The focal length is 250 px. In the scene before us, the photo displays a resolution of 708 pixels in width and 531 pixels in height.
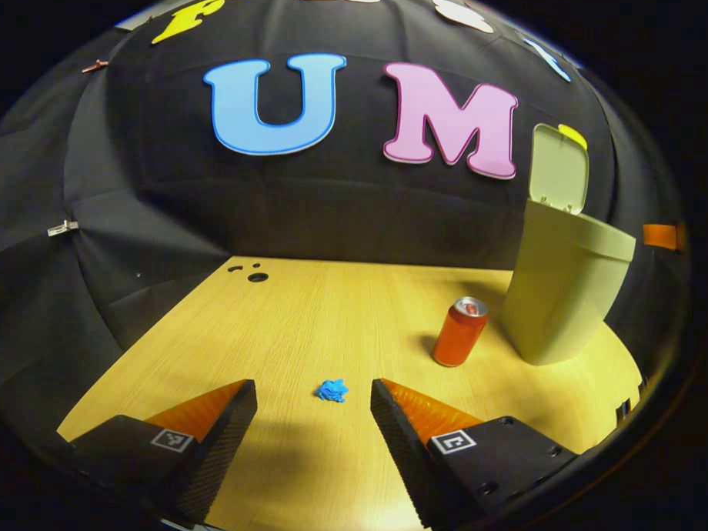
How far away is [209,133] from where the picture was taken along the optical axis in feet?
1.365

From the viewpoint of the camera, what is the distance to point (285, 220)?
0.578 m

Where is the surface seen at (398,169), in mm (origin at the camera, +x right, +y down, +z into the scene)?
(108, -247, 521)

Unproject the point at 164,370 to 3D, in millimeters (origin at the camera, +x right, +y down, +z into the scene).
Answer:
(-270, 176, 249)

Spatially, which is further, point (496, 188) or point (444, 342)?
point (496, 188)

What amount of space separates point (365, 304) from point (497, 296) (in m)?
0.364

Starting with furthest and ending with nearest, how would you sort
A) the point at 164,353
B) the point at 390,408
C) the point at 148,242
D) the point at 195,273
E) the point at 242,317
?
1. the point at 195,273
2. the point at 148,242
3. the point at 242,317
4. the point at 164,353
5. the point at 390,408

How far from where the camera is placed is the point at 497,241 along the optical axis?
60.5cm

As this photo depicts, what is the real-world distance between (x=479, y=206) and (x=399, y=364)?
480mm

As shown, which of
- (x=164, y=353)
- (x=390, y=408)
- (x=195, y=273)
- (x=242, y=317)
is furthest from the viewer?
(x=195, y=273)

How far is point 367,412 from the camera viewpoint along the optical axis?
0.833ft

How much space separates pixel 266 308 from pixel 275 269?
0.185 metres

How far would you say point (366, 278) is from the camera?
23.96 inches

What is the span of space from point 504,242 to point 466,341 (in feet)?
1.430

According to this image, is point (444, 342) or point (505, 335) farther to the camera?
point (505, 335)

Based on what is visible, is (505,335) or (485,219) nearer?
(505,335)

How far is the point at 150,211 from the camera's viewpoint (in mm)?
471

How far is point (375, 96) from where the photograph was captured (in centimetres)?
42.6

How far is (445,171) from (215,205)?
1.867ft

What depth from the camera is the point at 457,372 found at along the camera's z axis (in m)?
0.328

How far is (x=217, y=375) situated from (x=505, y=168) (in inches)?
30.77

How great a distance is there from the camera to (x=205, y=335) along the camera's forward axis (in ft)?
1.138

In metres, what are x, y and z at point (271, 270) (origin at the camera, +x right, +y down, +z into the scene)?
(-0.211, 0.014, 0.604)
